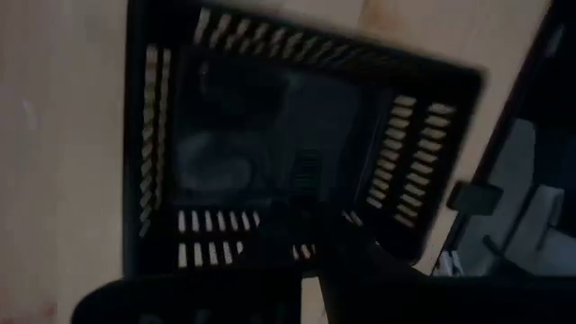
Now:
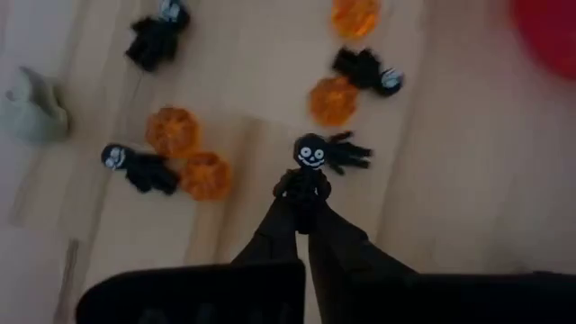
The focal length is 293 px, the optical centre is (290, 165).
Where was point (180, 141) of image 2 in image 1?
out of view
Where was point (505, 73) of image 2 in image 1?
out of view
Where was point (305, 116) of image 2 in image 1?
out of view
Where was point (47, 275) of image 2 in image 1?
out of view
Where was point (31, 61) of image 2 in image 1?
out of view
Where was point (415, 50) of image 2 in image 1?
out of view
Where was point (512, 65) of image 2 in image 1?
out of view
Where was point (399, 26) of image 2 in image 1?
out of view
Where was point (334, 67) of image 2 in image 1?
out of view
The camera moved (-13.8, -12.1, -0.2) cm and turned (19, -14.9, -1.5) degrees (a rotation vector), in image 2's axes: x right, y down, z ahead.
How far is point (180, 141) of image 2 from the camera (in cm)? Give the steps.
Match in image 1: out of view, so can't triangulate
Depth ≈ 13.6 cm
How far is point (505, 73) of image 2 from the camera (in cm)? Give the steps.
Match in image 1: out of view, so can't triangulate
Depth ≈ 15.7 cm
